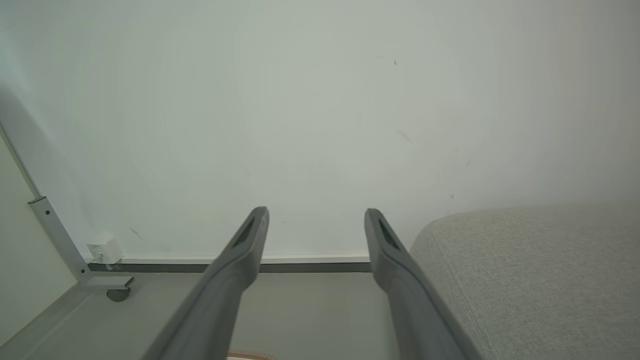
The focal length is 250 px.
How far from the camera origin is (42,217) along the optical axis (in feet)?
2.272

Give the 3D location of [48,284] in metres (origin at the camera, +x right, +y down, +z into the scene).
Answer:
(-0.823, 0.258, 0.701)

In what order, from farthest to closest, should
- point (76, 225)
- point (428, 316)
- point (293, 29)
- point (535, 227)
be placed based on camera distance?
point (76, 225)
point (293, 29)
point (535, 227)
point (428, 316)

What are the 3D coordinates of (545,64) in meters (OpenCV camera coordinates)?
(0.490, -0.291, 0.496)

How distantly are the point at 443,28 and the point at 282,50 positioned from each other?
0.351 m

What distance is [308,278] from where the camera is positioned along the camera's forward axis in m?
0.820

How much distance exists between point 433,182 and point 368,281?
363mm

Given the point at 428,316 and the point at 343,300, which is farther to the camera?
the point at 343,300

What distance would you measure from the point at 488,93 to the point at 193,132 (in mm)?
745

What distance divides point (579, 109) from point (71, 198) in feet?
5.006

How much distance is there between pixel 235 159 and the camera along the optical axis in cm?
69.4

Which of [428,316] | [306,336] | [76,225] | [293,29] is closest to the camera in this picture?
[428,316]

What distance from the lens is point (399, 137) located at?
2.004 feet

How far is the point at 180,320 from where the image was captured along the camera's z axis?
0.060 metres

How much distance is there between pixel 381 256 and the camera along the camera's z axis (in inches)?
3.35

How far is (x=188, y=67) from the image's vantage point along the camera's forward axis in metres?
0.600

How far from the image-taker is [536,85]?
51.7 centimetres

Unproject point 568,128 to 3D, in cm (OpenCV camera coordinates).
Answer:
(59.0, -16.9, 54.4)

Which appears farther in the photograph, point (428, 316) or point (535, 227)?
point (535, 227)

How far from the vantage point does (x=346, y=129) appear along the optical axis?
61.8 cm

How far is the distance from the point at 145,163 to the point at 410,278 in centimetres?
87.3

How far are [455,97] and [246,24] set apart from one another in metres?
0.504
